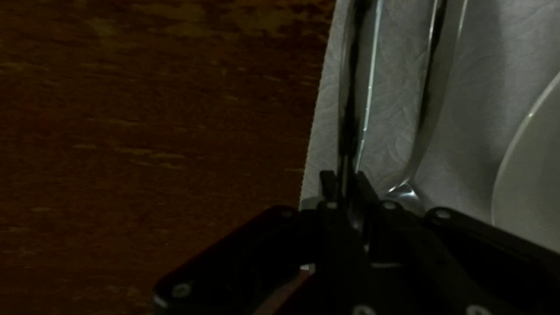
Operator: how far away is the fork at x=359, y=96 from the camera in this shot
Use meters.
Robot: Roughly 0.140 m
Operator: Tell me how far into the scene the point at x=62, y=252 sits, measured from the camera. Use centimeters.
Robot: Roughly 22.9 cm
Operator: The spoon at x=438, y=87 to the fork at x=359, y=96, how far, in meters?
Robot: Roughly 0.061 m
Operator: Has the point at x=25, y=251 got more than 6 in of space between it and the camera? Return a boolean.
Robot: True
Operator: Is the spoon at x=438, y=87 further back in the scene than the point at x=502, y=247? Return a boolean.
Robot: True
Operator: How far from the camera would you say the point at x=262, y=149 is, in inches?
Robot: Roughly 7.6 in
